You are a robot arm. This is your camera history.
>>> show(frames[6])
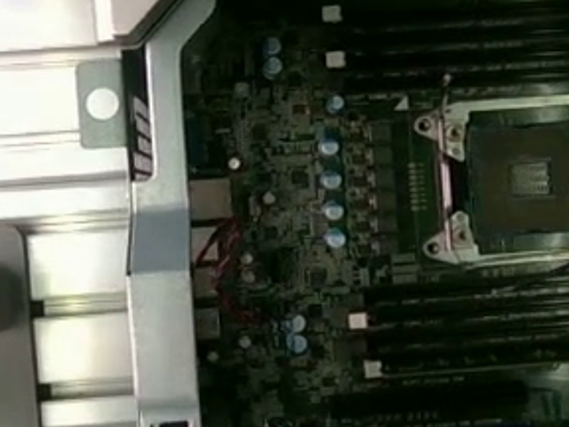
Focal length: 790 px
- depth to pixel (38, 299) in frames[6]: 0.368 metres
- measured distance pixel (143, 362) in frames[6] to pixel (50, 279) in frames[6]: 0.181 metres
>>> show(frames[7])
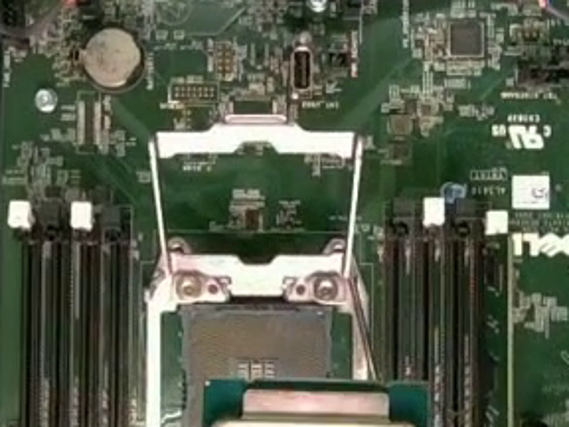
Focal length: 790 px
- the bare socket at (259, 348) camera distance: 0.270 metres
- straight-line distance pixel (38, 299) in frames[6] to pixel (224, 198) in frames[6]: 0.111 metres
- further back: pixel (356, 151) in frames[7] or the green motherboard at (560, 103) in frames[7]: the green motherboard at (560, 103) in frames[7]
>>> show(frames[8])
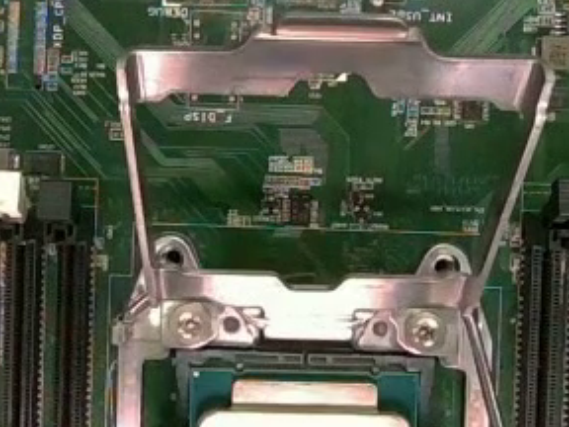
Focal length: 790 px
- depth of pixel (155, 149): 0.162 metres
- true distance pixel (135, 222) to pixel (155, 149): 0.016 metres
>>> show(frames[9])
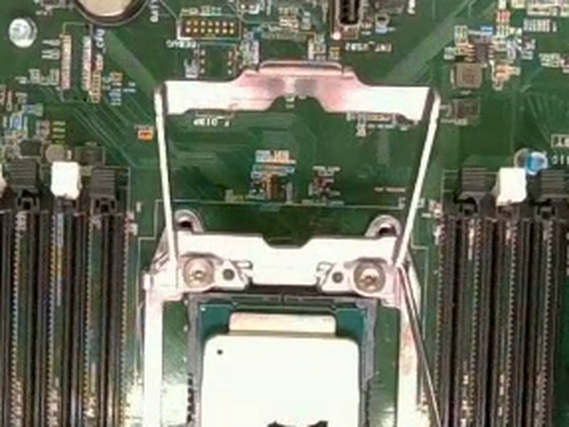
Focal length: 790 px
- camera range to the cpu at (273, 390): 0.215 metres
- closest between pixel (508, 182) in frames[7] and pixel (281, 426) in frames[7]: pixel (281, 426) in frames[7]
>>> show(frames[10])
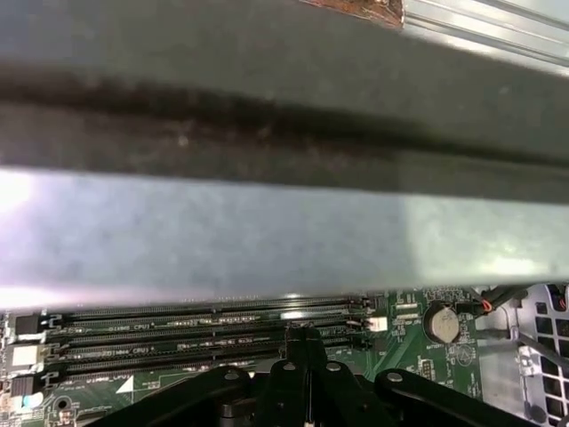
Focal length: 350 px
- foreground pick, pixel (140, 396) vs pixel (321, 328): pixel (140, 396)
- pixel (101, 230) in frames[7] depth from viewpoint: 0.265 metres
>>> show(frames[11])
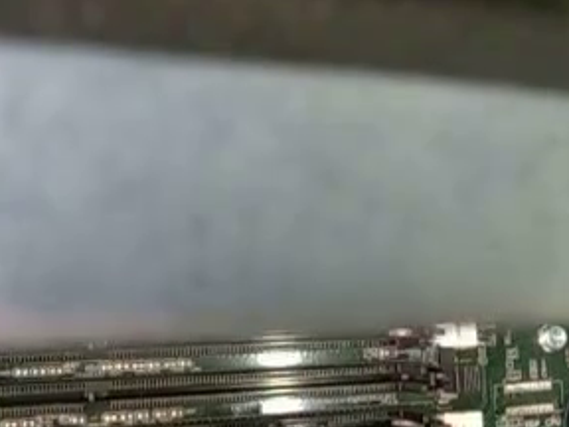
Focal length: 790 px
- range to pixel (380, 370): 0.187 metres
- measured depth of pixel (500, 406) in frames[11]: 0.201 metres
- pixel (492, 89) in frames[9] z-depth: 0.222 metres
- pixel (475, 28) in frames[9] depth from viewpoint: 0.221 metres
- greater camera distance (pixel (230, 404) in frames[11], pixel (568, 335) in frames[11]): pixel (568, 335) in frames[11]
